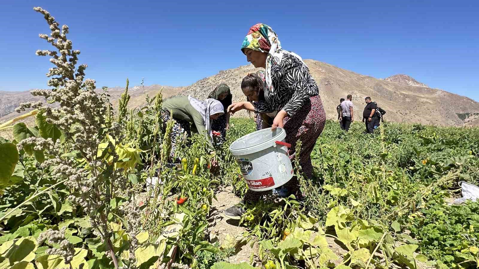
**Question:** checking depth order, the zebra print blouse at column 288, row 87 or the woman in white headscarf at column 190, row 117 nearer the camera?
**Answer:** The nearer one is the zebra print blouse.

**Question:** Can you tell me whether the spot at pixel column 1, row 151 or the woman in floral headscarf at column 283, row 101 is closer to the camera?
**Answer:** That's the spot at pixel column 1, row 151.

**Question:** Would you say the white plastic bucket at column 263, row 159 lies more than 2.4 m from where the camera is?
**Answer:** nope

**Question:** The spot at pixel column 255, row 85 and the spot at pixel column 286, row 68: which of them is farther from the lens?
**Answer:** The spot at pixel column 255, row 85.

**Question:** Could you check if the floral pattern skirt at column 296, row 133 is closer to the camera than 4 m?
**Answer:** yep

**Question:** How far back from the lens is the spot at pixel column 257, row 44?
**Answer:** Around 1.91 m.

